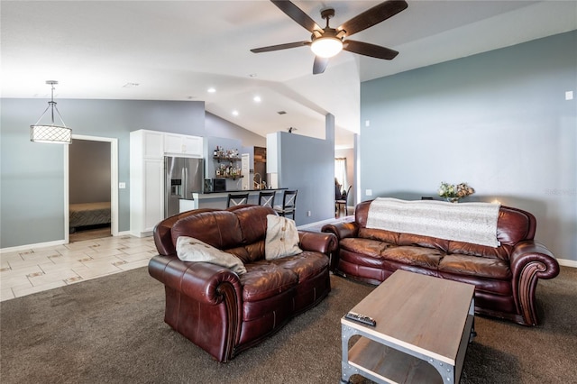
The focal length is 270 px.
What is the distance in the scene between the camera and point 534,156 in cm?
387

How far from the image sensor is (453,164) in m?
4.49

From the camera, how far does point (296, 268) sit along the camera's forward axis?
2.38 m

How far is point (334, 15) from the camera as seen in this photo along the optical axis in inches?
121

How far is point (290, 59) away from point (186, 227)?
3.41m

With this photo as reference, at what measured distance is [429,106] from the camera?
15.4 ft

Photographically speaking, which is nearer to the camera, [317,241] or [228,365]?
[228,365]

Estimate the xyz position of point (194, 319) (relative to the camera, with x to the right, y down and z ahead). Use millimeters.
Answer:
(-692, 938, 1969)

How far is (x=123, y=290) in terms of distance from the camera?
3.02 m

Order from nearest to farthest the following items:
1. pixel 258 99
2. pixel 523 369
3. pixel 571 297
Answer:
pixel 523 369
pixel 571 297
pixel 258 99

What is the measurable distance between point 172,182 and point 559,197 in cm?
693

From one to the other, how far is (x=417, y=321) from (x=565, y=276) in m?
3.22

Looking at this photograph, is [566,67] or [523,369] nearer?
[523,369]

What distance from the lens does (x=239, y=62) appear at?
14.1 feet

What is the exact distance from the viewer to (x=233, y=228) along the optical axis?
2.61 meters

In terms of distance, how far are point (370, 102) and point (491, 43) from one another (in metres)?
1.97

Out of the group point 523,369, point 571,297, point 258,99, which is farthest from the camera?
point 258,99

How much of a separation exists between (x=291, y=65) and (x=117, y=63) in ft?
8.74

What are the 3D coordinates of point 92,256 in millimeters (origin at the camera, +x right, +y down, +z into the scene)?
(-3189, 1048, 4355)

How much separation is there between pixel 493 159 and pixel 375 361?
158 inches

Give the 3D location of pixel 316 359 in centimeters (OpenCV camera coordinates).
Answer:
(19, 115, 184)

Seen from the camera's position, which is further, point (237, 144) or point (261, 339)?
point (237, 144)

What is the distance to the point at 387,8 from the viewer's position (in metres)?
2.19
